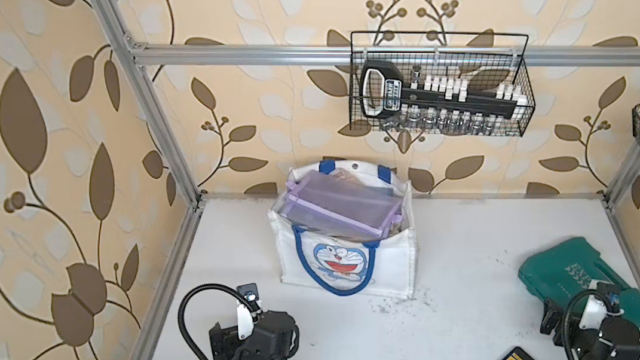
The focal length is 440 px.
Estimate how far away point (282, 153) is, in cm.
115.4
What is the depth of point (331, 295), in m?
0.963
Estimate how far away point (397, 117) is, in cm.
89.4
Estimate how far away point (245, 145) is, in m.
1.137
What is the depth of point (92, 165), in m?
0.851
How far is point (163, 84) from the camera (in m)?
1.010
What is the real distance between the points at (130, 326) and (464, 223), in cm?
86.5
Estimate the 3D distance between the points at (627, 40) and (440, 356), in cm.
77.7
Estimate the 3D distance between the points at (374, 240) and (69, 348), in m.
0.584
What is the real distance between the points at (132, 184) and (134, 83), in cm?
22.3
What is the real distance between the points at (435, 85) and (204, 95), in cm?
55.0
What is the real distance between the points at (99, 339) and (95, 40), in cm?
59.6
